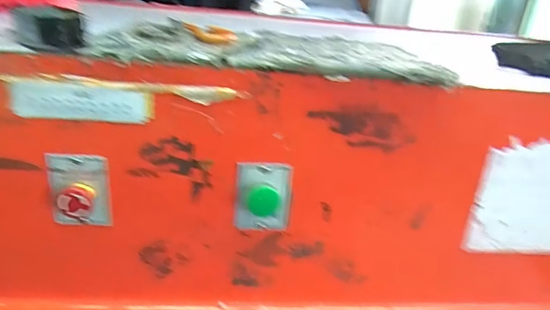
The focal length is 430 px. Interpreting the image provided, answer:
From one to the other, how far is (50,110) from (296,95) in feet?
0.867

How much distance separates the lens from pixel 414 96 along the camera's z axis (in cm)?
51.5

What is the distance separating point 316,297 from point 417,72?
33.1cm

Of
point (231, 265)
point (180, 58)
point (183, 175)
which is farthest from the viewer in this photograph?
point (231, 265)

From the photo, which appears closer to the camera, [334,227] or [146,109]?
[146,109]

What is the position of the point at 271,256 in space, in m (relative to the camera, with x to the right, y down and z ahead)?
(-0.004, 0.131, 0.563)

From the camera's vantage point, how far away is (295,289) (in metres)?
0.591

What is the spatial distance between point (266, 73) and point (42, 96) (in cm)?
23.4

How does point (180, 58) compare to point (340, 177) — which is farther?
point (340, 177)

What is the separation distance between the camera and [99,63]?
44.7 centimetres

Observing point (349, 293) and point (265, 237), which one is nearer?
point (265, 237)

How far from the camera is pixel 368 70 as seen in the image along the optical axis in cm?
46.4

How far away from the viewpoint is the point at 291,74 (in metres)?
0.462

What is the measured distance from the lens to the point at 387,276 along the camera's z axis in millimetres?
615

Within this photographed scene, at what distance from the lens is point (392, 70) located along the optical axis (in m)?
0.460

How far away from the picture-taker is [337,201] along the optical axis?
0.542m

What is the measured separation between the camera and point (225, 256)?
0.561m

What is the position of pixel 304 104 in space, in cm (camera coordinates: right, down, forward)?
(3.3, -5.5, 48.1)

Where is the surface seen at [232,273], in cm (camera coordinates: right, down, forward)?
(-5.5, 15.5, 57.1)

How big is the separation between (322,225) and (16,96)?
1.230 feet

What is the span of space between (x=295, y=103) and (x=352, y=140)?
84 mm

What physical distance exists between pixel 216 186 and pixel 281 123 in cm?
11.1

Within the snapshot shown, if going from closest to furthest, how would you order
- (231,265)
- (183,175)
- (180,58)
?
(180,58)
(183,175)
(231,265)
